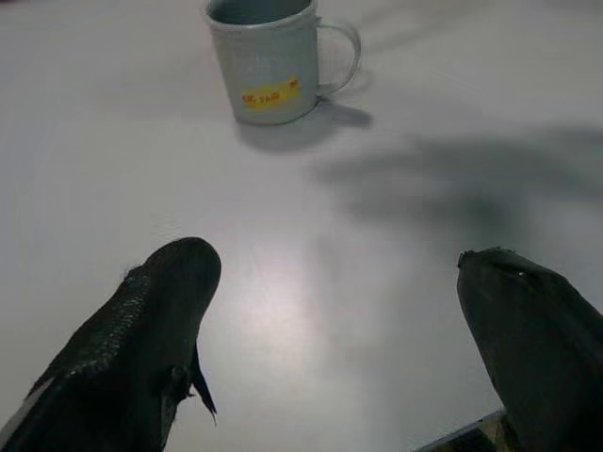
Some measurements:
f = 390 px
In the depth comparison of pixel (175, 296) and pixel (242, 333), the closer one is pixel (175, 296).
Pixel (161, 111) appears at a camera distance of 316 millimeters.
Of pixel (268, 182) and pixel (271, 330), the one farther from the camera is pixel (268, 182).
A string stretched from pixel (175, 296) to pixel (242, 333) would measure 131 millimeters.
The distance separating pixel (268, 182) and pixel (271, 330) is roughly 105 millimeters.
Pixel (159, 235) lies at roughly 240 millimeters from the camera.
